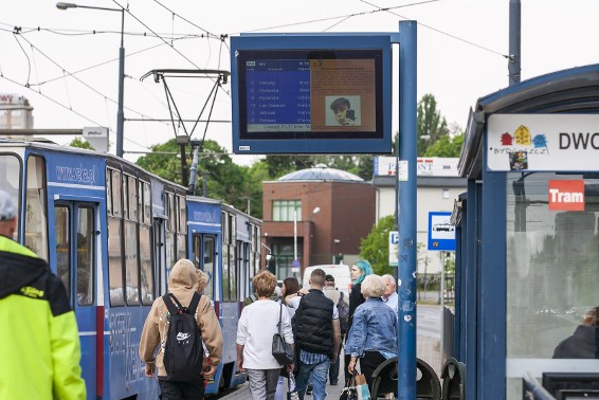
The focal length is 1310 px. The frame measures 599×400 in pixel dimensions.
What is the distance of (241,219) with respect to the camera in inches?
992

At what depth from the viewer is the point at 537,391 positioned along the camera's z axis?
6.02 metres

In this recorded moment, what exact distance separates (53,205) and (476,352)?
164 inches

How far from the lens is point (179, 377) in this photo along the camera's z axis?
9811mm

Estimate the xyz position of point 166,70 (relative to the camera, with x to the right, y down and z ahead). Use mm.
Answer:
(-2217, -2164, 21853)

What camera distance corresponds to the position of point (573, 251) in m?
7.84

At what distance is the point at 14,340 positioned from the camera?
15.7 ft

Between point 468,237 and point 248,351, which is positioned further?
point 248,351

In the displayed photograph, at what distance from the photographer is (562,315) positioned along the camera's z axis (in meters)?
7.86

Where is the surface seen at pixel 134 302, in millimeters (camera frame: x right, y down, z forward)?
(-1684, 1045, 13387)

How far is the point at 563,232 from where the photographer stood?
25.8ft

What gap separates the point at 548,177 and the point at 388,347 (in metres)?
5.24

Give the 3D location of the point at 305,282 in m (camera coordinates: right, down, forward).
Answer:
(0.20, 2.80, 44.67)

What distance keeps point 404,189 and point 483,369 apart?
5.35 feet

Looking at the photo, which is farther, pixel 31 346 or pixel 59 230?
pixel 59 230

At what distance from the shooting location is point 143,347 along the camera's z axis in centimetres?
1007

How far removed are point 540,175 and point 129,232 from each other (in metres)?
6.29

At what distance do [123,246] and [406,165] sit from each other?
4713 millimetres

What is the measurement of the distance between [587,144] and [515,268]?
2.90ft

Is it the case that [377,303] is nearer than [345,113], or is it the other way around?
[345,113]

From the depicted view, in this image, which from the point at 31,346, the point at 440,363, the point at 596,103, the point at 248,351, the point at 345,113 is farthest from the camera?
the point at 440,363

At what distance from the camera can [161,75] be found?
2201 centimetres

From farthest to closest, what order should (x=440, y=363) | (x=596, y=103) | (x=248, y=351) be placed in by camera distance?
1. (x=440, y=363)
2. (x=248, y=351)
3. (x=596, y=103)
